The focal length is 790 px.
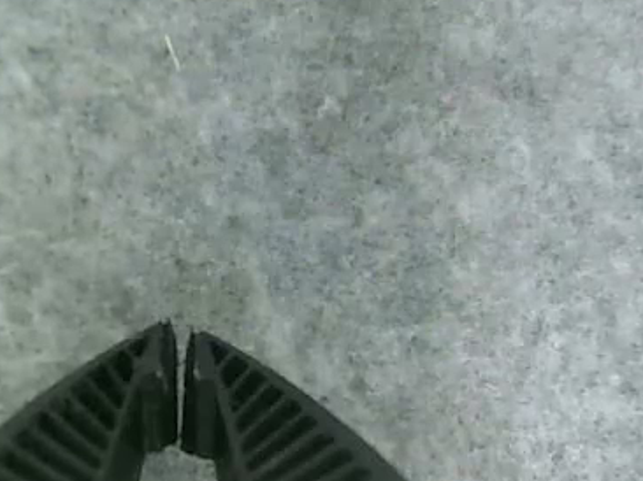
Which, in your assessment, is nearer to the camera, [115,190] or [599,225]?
[115,190]

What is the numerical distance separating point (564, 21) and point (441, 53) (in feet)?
0.084

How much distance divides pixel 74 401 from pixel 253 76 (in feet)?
0.202

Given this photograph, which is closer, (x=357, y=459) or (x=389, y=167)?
(x=357, y=459)

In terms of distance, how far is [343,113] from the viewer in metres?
0.138

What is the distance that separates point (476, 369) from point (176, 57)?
0.076 metres

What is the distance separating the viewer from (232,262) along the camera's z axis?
0.432 ft

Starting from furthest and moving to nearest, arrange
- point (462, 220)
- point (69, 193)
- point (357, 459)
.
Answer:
point (462, 220) > point (69, 193) > point (357, 459)

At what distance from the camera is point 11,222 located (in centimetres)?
12.1

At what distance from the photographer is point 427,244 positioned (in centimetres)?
14.3

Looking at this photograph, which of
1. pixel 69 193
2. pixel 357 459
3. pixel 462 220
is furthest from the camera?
pixel 462 220

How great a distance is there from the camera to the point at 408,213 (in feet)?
0.465

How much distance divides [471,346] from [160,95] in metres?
0.070

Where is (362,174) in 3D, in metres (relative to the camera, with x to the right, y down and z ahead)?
(0.007, -0.012, 0.139)

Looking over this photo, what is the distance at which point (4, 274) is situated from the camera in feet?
0.395

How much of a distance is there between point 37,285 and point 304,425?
0.049m

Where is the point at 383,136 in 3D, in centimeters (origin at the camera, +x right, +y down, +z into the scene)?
(1.1, -1.8, 14.1)

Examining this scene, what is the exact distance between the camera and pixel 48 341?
12.2 cm

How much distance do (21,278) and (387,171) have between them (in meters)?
0.064

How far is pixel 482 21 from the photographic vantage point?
147 mm

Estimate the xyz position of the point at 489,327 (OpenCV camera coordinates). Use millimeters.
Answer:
(30, 16, 146)

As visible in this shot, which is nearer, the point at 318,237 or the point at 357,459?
the point at 357,459

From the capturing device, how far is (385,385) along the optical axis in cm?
14.0
